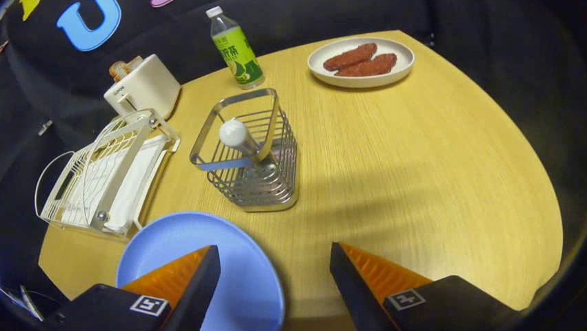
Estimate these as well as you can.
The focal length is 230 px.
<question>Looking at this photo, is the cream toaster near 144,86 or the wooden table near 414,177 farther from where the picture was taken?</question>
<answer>the cream toaster</answer>
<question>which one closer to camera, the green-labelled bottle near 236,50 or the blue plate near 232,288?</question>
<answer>the blue plate</answer>
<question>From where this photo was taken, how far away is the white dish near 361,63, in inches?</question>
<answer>approx. 14.1 in</answer>
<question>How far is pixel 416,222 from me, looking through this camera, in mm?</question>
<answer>approx. 179 mm</answer>
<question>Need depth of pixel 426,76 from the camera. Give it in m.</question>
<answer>approx. 0.310 m</answer>
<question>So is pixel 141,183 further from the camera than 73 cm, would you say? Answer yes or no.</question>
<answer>no</answer>
